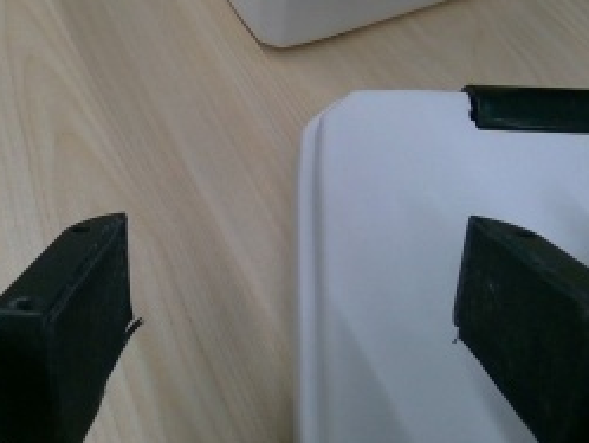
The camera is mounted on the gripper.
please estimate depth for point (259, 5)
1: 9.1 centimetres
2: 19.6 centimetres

2: 19.6 centimetres

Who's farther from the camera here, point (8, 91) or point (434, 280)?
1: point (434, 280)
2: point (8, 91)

2: point (8, 91)

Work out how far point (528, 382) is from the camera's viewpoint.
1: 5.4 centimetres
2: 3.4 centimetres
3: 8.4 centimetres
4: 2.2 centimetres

3: 8.4 centimetres

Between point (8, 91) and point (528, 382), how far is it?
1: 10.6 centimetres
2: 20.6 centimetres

2: 20.6 centimetres

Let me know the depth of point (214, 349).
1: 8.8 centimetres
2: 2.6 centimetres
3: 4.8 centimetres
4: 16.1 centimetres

4: 16.1 centimetres

